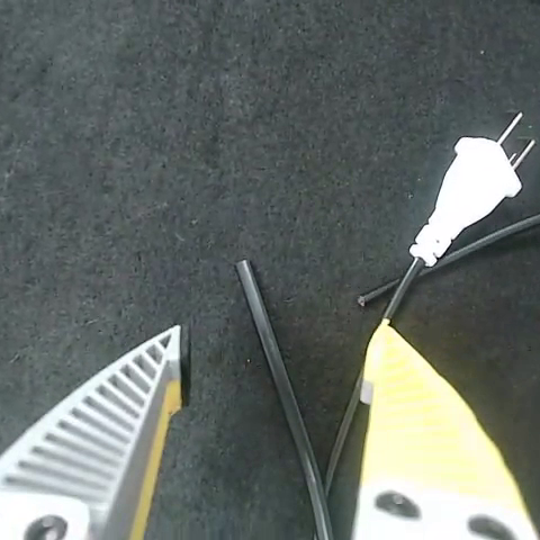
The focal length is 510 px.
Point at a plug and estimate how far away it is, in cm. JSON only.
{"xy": [474, 185], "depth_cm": 15.4}
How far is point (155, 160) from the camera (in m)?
0.172
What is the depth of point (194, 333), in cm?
16.3
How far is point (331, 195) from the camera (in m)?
0.170
